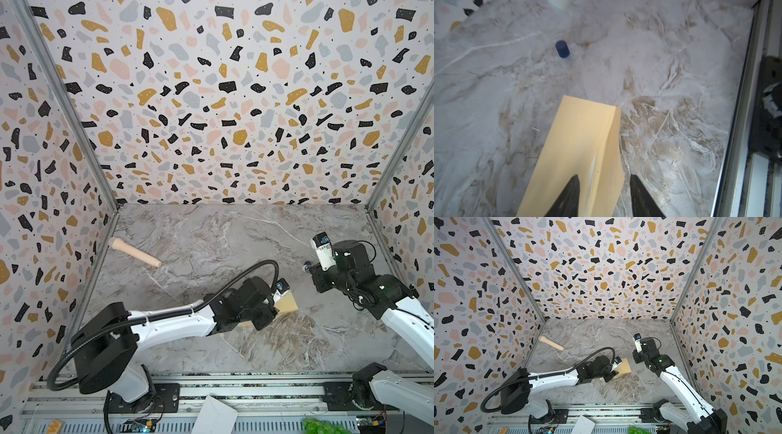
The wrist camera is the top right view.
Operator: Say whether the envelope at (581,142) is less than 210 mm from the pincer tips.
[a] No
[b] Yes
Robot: [b] Yes
